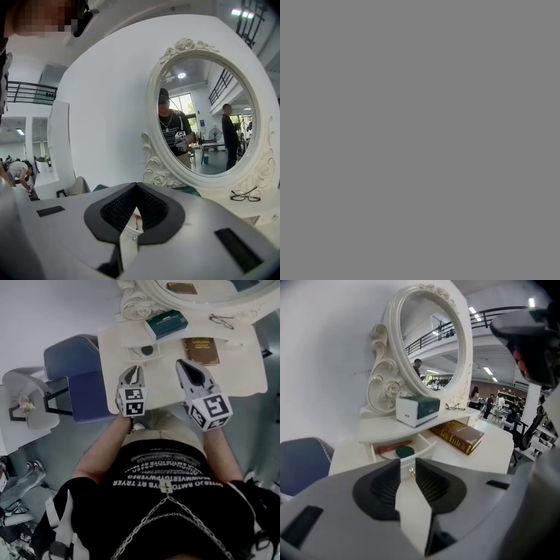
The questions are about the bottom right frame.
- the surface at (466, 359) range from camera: 45 cm
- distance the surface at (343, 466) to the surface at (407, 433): 21 cm
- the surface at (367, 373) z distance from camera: 22 cm
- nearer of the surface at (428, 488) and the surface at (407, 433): the surface at (428, 488)
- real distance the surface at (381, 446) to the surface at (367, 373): 25 cm
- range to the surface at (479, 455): 27 cm
